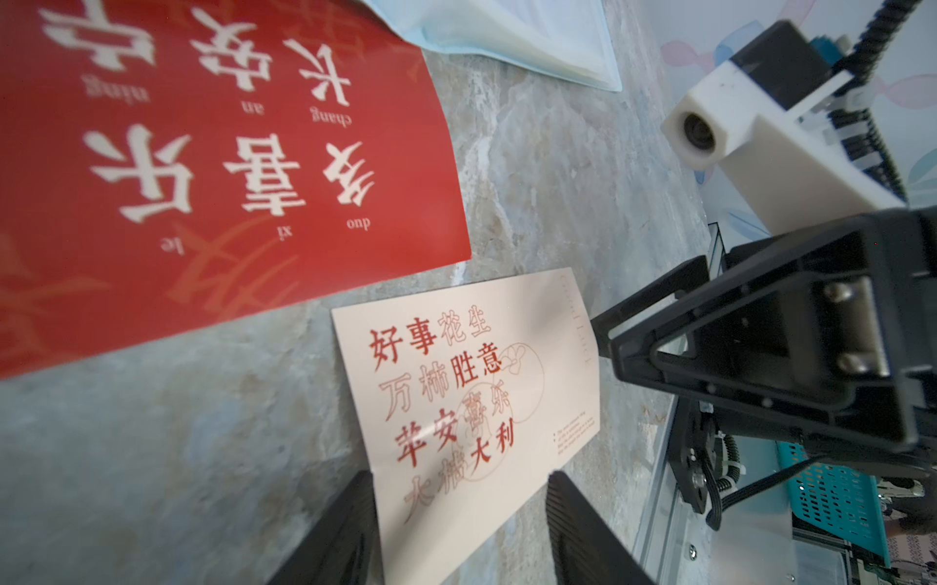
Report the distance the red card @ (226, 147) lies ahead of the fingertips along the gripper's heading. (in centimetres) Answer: 2.7 centimeters
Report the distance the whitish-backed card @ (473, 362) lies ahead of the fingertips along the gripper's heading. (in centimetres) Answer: 4.5 centimeters
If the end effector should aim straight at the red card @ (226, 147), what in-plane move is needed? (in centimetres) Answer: 5.9 centimeters to the left, 8.3 centimeters up
